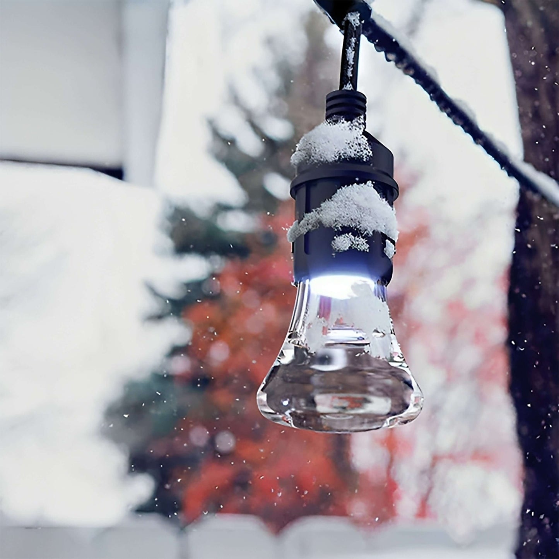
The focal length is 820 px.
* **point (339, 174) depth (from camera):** 33 cm.
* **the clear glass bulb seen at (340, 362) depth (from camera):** 33 cm.
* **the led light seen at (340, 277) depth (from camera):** 34 cm.
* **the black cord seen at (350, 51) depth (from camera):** 36 cm.
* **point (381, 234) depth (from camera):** 34 cm.
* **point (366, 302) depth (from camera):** 34 cm.
